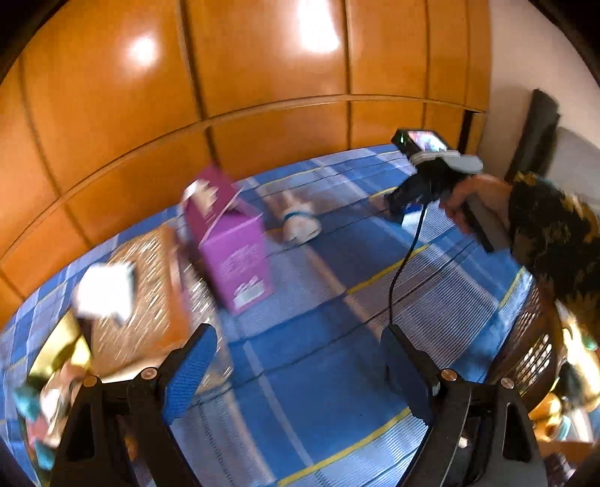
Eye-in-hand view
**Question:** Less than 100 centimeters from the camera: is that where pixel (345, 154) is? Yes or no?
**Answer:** Yes.

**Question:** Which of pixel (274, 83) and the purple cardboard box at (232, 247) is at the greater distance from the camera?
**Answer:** pixel (274, 83)

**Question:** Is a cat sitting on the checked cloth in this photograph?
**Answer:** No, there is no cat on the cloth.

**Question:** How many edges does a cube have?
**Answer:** A cube has twelve edges.

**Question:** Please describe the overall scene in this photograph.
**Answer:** A surface covered with a blue checked cloth stands before a wall of glossy orange-brown panels. A purple box, a transparent plastic package and a small white bundle rest on the cloth. On the right, a hand reaches in holding a dark device with a small lit screen and a cable.

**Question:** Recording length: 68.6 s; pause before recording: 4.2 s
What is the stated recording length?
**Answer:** 68.6 s

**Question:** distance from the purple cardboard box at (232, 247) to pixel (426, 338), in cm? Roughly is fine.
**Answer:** 23

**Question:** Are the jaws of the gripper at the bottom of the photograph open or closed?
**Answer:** They are open.

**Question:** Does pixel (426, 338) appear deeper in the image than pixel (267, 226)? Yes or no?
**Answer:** No.

